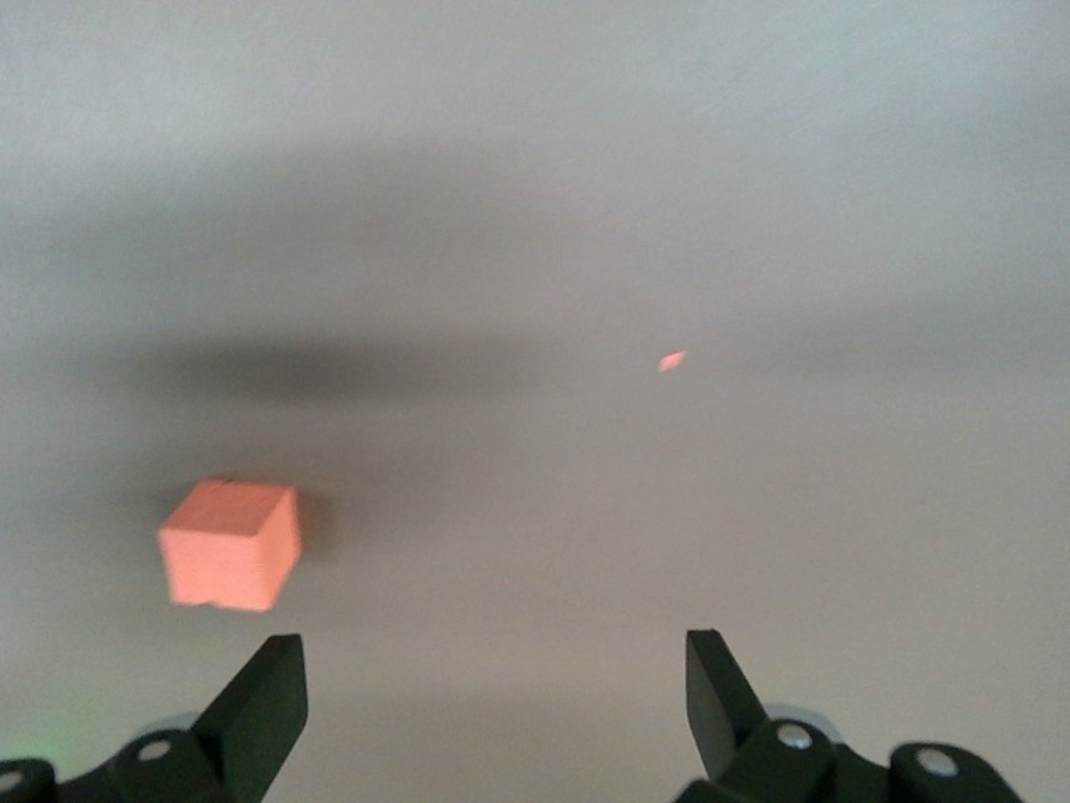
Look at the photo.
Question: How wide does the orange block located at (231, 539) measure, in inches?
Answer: 3.7

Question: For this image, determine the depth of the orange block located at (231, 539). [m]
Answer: 0.406

